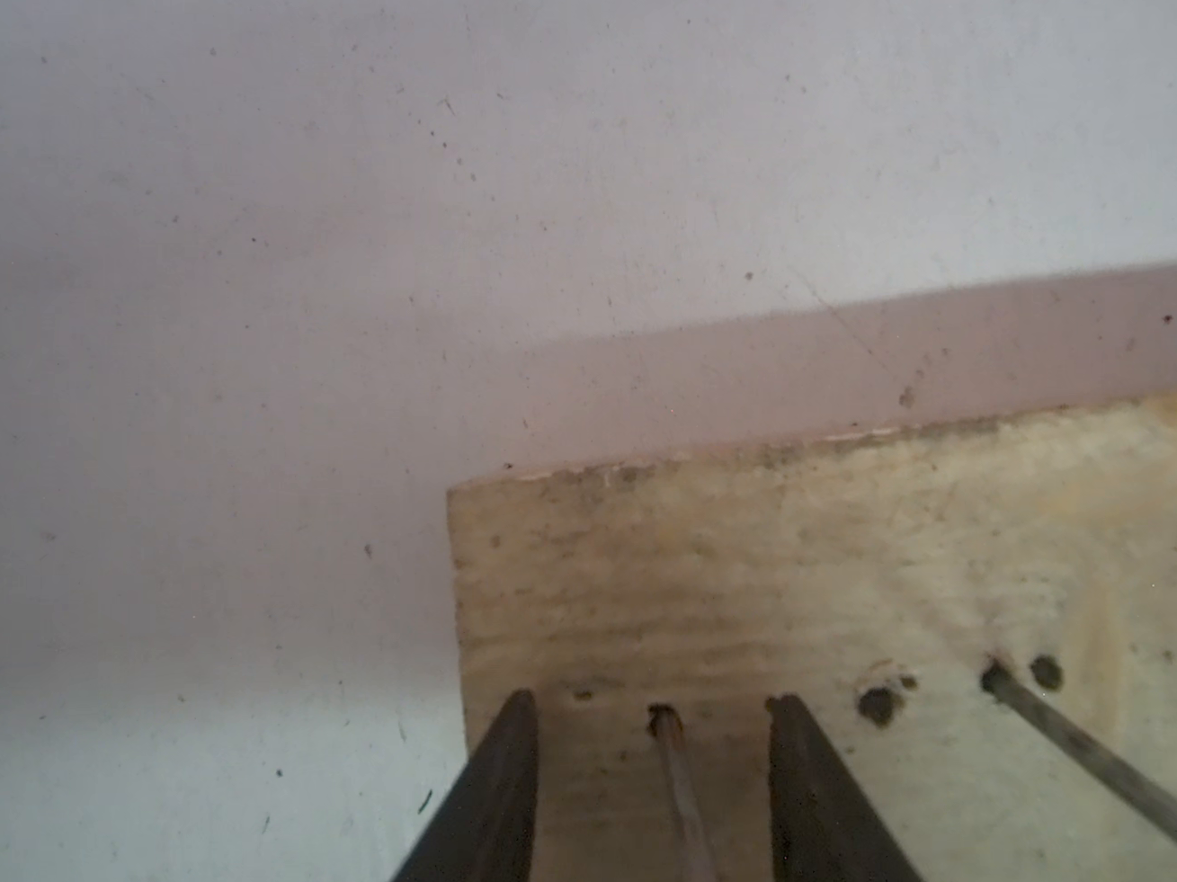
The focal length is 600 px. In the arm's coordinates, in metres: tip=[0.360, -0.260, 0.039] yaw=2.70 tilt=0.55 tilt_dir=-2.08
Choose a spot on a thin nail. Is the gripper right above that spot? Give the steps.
Thin nail: at (678, 792)
Spot straight below the gripper: (648, 728)
Offset right in the image: about 0.004 m
Offset up in the image: about -0.007 m
Image right, in the arm's axes = (cos(yaw), sin(yaw)) = (cos(2.70), sin(2.70)) = (-0.904, 0.427)
Image up, in the arm's axes = (-sin(yaw), cos(yaw)) = (-0.427, -0.904)
Move = offset right * image right + offset up * image up = 0.004 * (-0.904, 0.427) + (-0.007) * (-0.427, -0.904) = (-0.001, 0.008) m
New position = tip + move = (0.360, -0.260) + (-0.001, 0.008) = (0.359, -0.252) m
Length of the move = sqrt((-0.001)^2 + 0.008^2) = 0.008 m
Lined up (within 0.02 m)? 0.008 < 0.02, so yes
